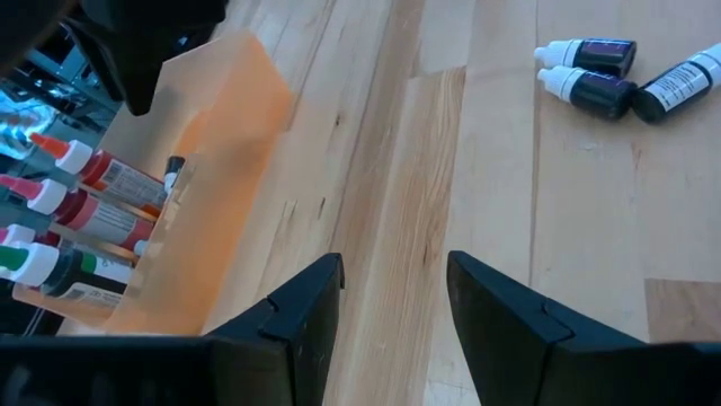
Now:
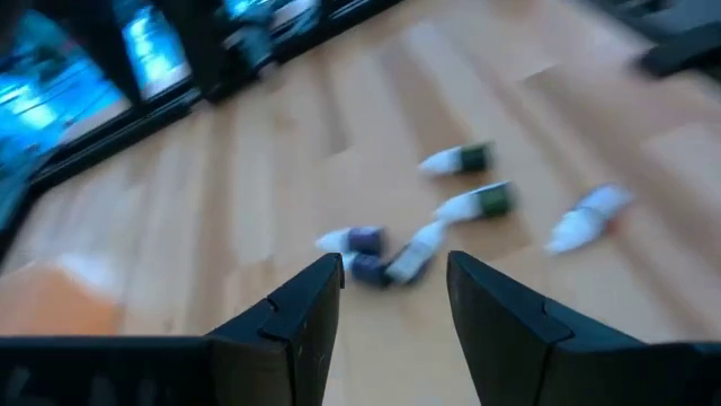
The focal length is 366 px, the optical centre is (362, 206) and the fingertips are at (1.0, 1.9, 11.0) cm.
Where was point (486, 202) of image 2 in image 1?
out of view
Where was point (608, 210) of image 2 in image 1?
out of view
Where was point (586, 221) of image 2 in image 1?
out of view
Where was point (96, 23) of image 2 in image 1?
out of view
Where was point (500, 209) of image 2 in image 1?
out of view
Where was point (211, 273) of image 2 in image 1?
[392, 76]
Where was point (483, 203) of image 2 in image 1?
out of view
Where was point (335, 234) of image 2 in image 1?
[565, 42]
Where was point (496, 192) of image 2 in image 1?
out of view
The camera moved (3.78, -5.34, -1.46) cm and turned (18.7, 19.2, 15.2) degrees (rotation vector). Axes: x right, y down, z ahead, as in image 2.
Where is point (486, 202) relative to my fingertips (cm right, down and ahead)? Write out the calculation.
Match in image 1: out of view, so can't triangulate
Depth by eye ≈ 22.5 cm
Right of the camera = (x - centre x) × depth / focal length = (486 - 362) × 22.5 / 366 = 7.6 cm
Down from the camera = (y - centre y) × depth / focal length = (202 - 206) × 22.5 / 366 = -0.2 cm
Offset = (right, down, depth) - fingertips = (7.6, -0.2, 22.5) - (1.0, 1.9, 11.0) = (6.6, -2.1, 11.5) cm
Between the fingers? no
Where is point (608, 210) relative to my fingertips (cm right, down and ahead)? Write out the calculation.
Match in image 1: out of view, so can't triangulate
Depth by eye ≈ 19.2 cm
Right of the camera ≈ 13.1 cm
Down from the camera ≈ 0.2 cm
Offset = (right, down, depth) - fingertips = (13.1, 0.2, 19.2) - (1.0, 1.9, 11.0) = (12.1, -1.7, 8.2) cm
Between the fingers? no
